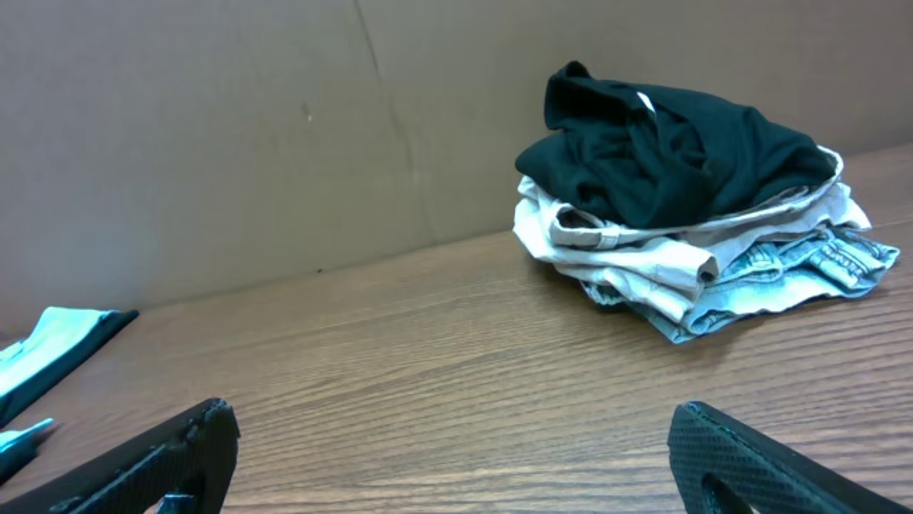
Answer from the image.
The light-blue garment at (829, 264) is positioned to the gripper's right.
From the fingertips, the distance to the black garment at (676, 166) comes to 31.0 centimetres.
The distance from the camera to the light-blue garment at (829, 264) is 34.4 centimetres.
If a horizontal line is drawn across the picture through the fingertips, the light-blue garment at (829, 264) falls above it.
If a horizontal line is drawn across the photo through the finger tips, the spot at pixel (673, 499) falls below it.
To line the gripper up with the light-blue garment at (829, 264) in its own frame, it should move 28.2 centimetres to the right and 7.8 centimetres down.
